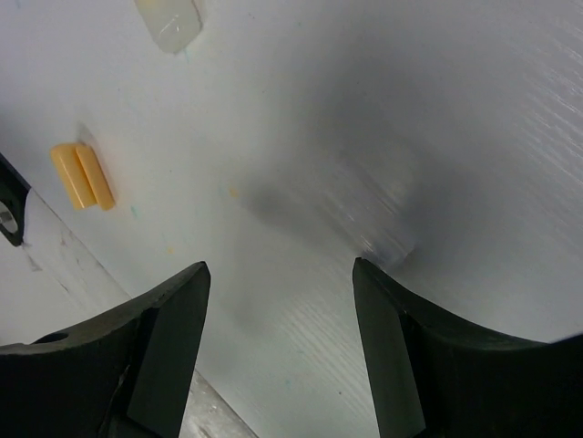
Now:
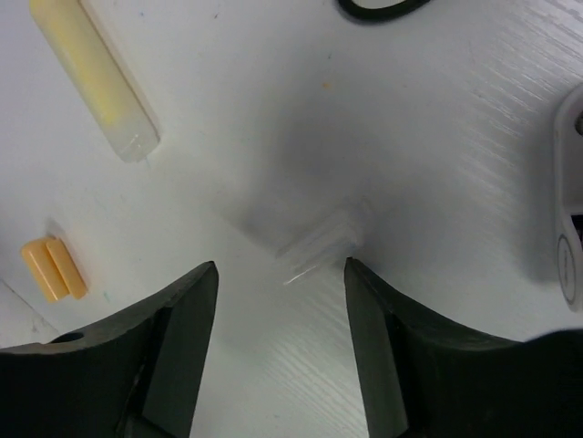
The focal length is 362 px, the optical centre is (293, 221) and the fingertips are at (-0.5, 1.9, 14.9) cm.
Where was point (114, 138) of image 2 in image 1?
[151, 22]
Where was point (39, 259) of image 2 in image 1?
[68, 164]
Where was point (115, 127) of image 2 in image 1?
[152, 9]
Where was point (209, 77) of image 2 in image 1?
out of view
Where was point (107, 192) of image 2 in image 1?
[141, 93]
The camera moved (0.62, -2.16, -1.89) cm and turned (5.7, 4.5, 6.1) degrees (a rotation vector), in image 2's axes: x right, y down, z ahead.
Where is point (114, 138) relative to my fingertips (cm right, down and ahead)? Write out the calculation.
Match in image 1: (151, 22)
Lens distortion: small
Without the rotation = (151, 22) rotated by (-5.7, -4.5, -6.1) degrees = (106, 78)
Disparity in y = 78 - 138 = -60 px
Pixels from centre = 78 - 221 = -143 px
Depth = (focal length * move down - pixels from centre * move ahead) / disparity = (362 * (-2.16) - (-143) * (-1.89)) / (-60) = (-781.92 - 270.27) / (-60) = -1052.19 / (-60) = 17.5 cm
Right of the camera: about -8.8 cm
Down from the camera: about -4.1 cm
From the fingertips = (right, down, depth) - fingertips = (-8.8, -4.1, 17.5) - (-0.5, 1.9, 14.9) = (-8.3, -6.0, 2.6) cm
Is that point where the fingertips would close? no
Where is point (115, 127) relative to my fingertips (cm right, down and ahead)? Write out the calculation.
Match in image 1: (152, 9)
Lens distortion: small
Without the rotation = (152, 9) rotated by (-5.7, -4.5, -6.1) degrees = (106, 65)
Disparity in y = 65 - 127 = -62 px
Pixels from centre = 65 - 221 = -156 px
Depth = (focal length * move down - pixels from centre * move ahead) / disparity = (362 * (-2.16) - (-156) * (-1.89)) / (-62) = (-781.92 - 294.84) / (-62) = -1076.76 / (-62) = 17.4 cm
Right of the camera: about -8.7 cm
Down from the camera: about -4.6 cm
From the fingertips = (right, down, depth) - fingertips = (-8.7, -4.6, 17.4) - (-0.5, 1.9, 14.9) = (-8.2, -6.5, 2.5) cm
Is that point where the fingertips would close? no
